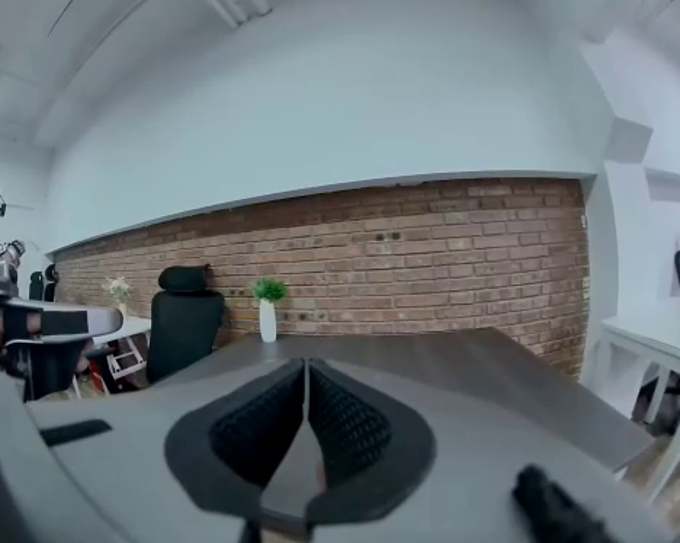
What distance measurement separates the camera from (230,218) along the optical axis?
1.097m

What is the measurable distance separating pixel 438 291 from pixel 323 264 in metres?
0.537

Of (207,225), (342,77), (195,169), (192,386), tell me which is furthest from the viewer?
(207,225)

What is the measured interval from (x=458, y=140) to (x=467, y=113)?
0.149 meters

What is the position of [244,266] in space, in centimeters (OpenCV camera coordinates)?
(-50.6, -2.2, 110.0)

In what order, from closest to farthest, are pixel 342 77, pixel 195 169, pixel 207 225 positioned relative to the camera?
pixel 342 77 → pixel 195 169 → pixel 207 225

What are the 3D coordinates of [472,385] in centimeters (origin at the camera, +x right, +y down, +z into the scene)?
(36.7, 31.1, 53.8)

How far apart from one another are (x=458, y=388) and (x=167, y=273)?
1.428m

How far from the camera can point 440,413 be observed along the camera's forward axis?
1.484 ft

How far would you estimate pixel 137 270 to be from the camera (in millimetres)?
1250

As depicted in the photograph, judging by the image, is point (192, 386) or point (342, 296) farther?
point (342, 296)

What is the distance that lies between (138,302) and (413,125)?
6.847 feet

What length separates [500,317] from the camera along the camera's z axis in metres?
0.932

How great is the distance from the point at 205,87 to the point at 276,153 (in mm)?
796

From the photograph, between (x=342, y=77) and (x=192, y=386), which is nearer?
(x=192, y=386)

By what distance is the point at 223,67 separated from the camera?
911 millimetres

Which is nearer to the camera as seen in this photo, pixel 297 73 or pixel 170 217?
pixel 297 73

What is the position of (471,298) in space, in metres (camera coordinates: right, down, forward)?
(0.598, 0.127, 0.950)

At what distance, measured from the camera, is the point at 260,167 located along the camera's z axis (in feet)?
3.003

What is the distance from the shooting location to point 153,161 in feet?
3.340

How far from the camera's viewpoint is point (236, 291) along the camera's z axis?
1.115m

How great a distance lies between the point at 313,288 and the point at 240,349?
1.420 ft

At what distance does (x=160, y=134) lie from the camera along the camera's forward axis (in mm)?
1000
